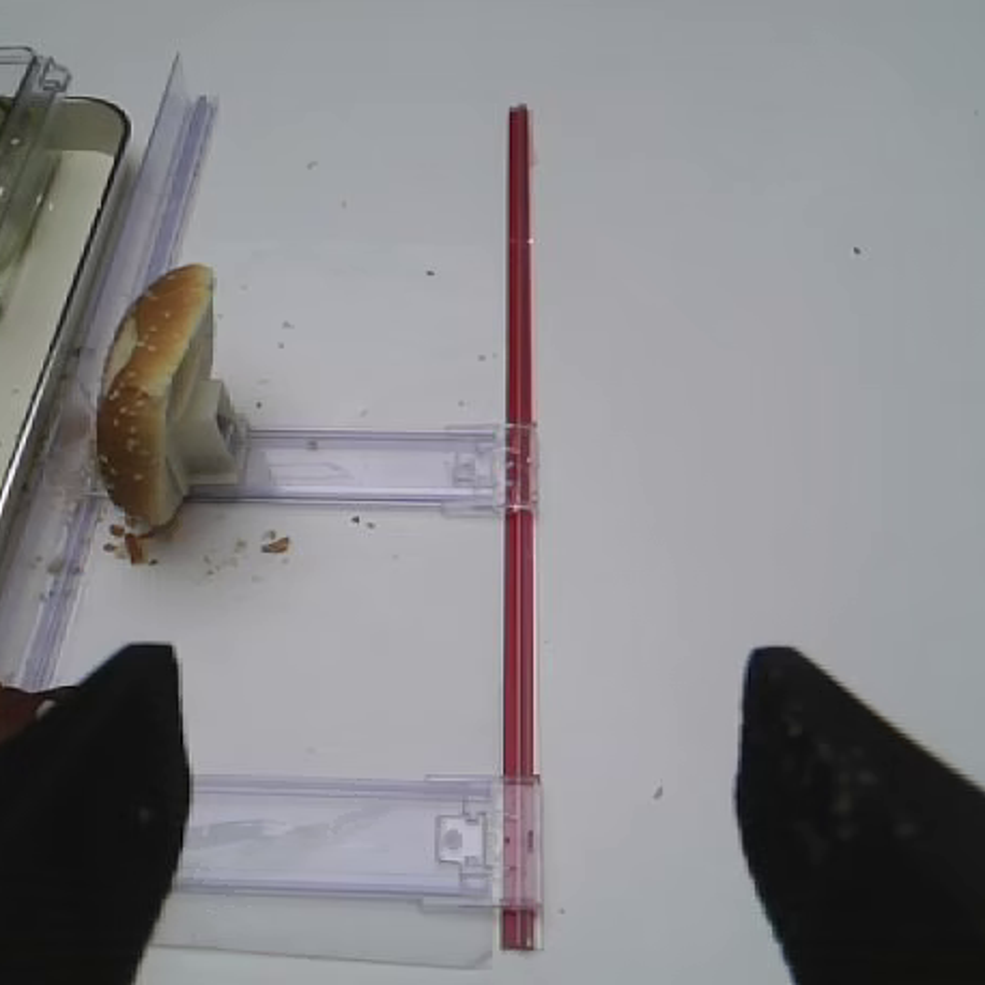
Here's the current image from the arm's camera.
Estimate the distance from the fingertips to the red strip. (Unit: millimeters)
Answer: 224 millimetres
